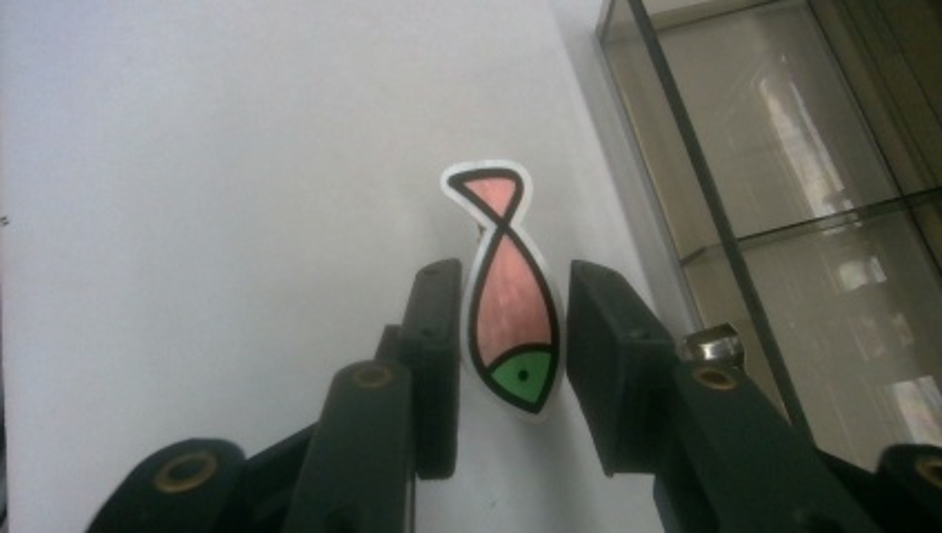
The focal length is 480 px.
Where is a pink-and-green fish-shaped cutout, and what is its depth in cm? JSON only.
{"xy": [512, 323], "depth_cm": 8.8}
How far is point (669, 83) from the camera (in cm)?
11.6
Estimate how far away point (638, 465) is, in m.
0.075
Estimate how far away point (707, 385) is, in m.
0.066
